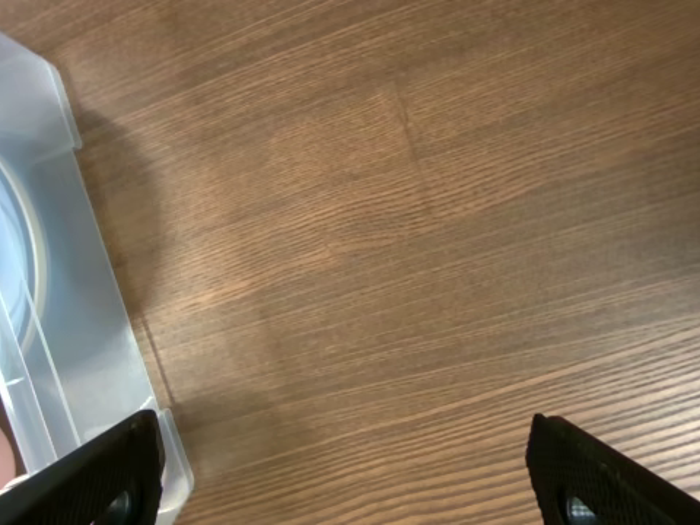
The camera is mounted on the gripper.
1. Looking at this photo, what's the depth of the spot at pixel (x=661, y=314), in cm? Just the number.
30.4
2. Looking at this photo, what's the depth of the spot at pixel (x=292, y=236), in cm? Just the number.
33.3
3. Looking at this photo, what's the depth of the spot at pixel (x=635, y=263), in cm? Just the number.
30.4
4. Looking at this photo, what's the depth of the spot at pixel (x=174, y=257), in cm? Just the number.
34.5
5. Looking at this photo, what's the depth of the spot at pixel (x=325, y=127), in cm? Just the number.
32.5
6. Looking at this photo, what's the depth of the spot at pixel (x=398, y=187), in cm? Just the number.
32.1
